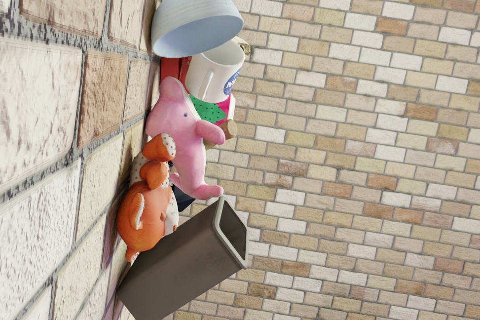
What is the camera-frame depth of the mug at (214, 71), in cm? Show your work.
Edge pixels: (231, 40), (205, 101)
Actual size across the line of sight ≈ 12.4 cm
Apparent size = √((231 - 205)² + (101 - 40)²) = 66 px
Focal length ≈ 450 px
Depth = focal length · actual size / apparent size = 450 · 12.4 / 66 = 84.5 cm
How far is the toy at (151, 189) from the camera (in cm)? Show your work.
Edge pixels: (165, 133), (128, 261)
Actual size across the line of sight ≈ 20.6 cm
Apparent size = √((165 - 128)² + (261 - 133)²) = 133 px
Depth = focal length · actual size / apparent size = 450 · 20.6 / 133 = 69.7 cm
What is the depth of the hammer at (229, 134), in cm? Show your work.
Edge pixels: (171, 173), (236, 124)
Actual size across the line of sight ≈ 17.5 cm
Apparent size = √((236 - 171)² + (173 - 124)²) = 81 px
Depth = focal length · actual size / apparent size = 450 · 17.5 / 81 = 97.2 cm
